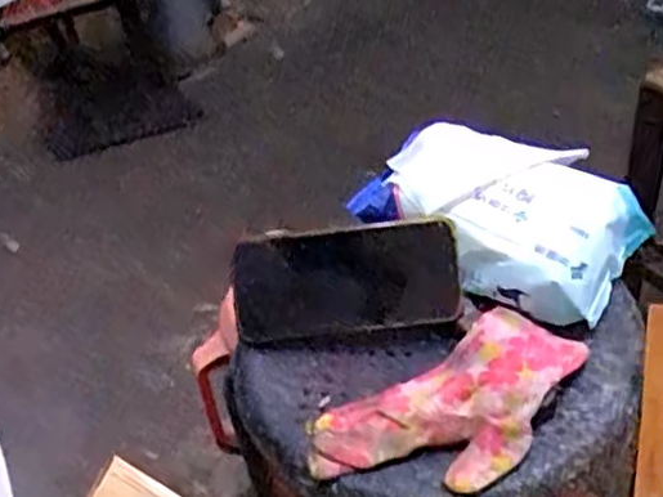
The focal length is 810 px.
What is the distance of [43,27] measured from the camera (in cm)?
173.5

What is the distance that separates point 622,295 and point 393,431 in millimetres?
199

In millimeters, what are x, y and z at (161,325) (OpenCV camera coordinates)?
(-268, 121, 1296)

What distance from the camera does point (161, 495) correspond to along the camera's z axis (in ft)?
1.294

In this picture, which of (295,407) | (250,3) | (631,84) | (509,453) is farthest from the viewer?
(250,3)

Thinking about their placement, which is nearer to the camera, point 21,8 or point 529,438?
point 529,438

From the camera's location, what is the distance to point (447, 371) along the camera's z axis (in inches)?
21.48

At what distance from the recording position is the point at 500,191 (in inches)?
23.21

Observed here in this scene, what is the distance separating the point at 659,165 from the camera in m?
1.003

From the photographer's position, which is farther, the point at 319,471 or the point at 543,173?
the point at 543,173

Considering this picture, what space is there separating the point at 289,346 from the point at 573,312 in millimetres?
202

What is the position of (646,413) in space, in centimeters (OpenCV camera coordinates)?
(20.1, 10.6, 50.6)

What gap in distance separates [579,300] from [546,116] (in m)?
0.622

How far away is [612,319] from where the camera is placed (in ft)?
1.829

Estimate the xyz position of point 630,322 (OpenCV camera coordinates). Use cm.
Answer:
(20.9, 5.2, 55.6)

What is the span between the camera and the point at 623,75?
2.818ft

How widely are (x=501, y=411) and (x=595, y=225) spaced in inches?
6.05

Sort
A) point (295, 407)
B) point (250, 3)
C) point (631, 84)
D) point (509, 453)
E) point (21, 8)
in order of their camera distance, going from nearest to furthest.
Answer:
point (509, 453)
point (295, 407)
point (631, 84)
point (21, 8)
point (250, 3)

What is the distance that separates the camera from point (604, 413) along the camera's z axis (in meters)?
0.511

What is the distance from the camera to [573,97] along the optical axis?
0.990 meters

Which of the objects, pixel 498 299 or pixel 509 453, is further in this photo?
pixel 498 299

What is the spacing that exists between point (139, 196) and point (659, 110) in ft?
3.562

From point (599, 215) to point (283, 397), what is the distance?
0.843 ft
